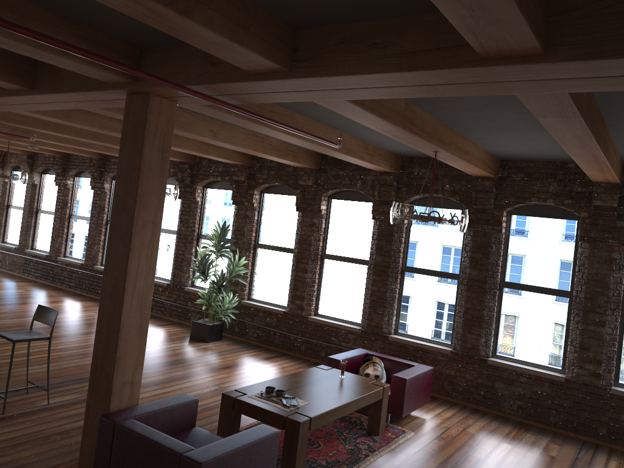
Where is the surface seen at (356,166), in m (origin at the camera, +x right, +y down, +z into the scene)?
(0.72, -0.69, 8.63)

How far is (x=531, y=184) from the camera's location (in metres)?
7.14

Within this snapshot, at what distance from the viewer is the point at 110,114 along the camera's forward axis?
19.2 feet

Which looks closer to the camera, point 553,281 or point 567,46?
point 567,46

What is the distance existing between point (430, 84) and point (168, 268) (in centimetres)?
900

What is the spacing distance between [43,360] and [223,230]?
131 inches

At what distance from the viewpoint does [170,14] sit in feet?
8.46

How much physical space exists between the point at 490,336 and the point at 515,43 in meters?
5.72

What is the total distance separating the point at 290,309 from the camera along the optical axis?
913 centimetres

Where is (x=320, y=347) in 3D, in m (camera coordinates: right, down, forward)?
(0.13, 2.23, 8.73)

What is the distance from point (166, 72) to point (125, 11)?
1.36 m

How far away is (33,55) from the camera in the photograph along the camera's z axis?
12.1 feet

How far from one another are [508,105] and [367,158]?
2923 mm

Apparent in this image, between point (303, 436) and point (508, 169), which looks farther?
point (508, 169)

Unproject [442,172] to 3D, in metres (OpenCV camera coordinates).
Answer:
(1.89, -0.53, 7.82)

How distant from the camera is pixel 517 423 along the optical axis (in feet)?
22.5

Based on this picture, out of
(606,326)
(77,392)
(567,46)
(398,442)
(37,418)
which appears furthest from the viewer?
(606,326)

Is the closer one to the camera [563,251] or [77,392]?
[77,392]

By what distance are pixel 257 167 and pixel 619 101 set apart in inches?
260

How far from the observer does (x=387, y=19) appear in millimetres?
2992

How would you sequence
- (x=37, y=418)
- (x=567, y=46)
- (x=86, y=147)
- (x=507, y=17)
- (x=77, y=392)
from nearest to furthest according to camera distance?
(x=507, y=17)
(x=567, y=46)
(x=37, y=418)
(x=77, y=392)
(x=86, y=147)

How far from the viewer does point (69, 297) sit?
1177 cm

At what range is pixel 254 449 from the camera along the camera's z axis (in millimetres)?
3918
